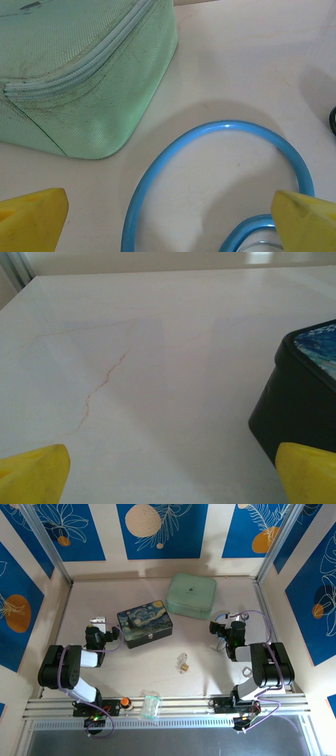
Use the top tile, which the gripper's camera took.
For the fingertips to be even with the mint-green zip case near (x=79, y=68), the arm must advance 2 inches.
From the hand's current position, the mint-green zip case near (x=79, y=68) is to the left.
